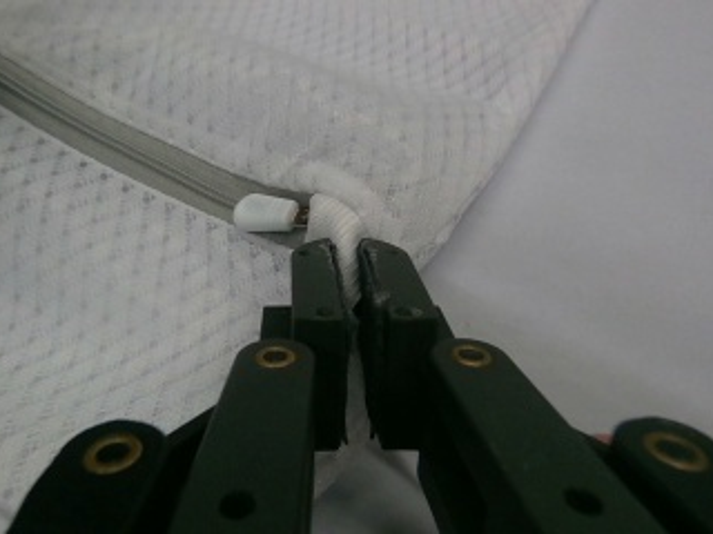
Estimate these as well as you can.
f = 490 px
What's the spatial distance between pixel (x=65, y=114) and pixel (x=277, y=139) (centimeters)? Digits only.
7

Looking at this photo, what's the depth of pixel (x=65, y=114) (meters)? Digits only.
0.15

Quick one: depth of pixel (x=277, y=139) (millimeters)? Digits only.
142

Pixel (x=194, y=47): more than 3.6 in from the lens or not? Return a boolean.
true

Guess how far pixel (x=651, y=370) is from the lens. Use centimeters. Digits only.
11

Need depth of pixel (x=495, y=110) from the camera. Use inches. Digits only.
6

